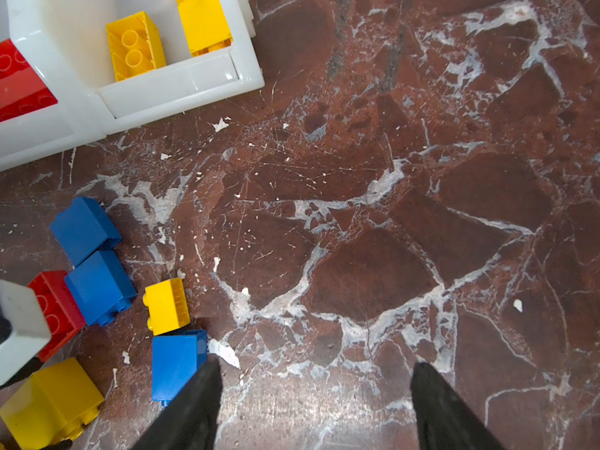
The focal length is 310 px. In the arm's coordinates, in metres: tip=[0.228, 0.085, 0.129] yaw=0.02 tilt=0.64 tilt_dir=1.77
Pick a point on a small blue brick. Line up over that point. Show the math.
Small blue brick: pixel (84, 230)
Going straight down, the gripper lands at: (332, 307)
Gap right in the image ≈ -0.179 m
Gap up in the image ≈ 0.050 m
Image right, in the arm's axes = (cos(yaw), sin(yaw)) = (cos(0.02), sin(0.02)) = (1.000, 0.020)
Image up, in the arm's axes = (-sin(yaw), cos(yaw)) = (-0.020, 1.000)
Move = gap right × image right + gap up × image up = -0.179 × (1.000, 0.020) + 0.050 × (-0.020, 1.000) = (-0.180, 0.046) m
New position = tip + move = (0.228, 0.085) + (-0.180, 0.046) = (0.048, 0.131) m
Distance to move = √((-0.180)² + 0.046²) = 0.186 m
Lined up before the move (within 0.02 m)? 0.186 ≥ 0.02, so no
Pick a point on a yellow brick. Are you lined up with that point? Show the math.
Yellow brick: pixel (164, 299)
Going straight down, the gripper lands at: (332, 307)
Gap right in the image ≈ -0.115 m
Gap up in the image ≈ 0.005 m
Image right, in the arm's axes = (cos(yaw), sin(yaw)) = (cos(0.02), sin(0.02)) = (1.000, 0.020)
Image up, in the arm's axes = (-sin(yaw), cos(yaw)) = (-0.020, 1.000)
Move = gap right × image right + gap up × image up = -0.115 × (1.000, 0.020) + 0.005 × (-0.020, 1.000) = (-0.115, 0.003) m
New position = tip + move = (0.228, 0.085) + (-0.115, 0.003) = (0.113, 0.088) m
Distance to move = √((-0.115)² + 0.003²) = 0.115 m
Lined up (within 0.02 m)? 0.115 ≥ 0.02, so no
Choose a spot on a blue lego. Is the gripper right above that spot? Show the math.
Blue lego: pixel (179, 350)
Going straight down, the gripper lands at: (332, 307)
Gap right in the image ≈ -0.102 m
Gap up in the image ≈ -0.026 m
Image right, in the arm's axes = (cos(yaw), sin(yaw)) = (cos(0.02), sin(0.02)) = (1.000, 0.020)
Image up, in the arm's axes = (-sin(yaw), cos(yaw)) = (-0.020, 1.000)
Move = gap right × image right + gap up × image up = -0.102 × (1.000, 0.020) + (-0.026) × (-0.020, 1.000) = (-0.101, -0.028) m
New position = tip + move = (0.228, 0.085) + (-0.101, -0.028) = (0.127, 0.057) m
Distance to move = √((-0.101)² + (-0.028)²) = 0.105 m
Lined up (within 0.02 m)? 0.105 ≥ 0.02, so no
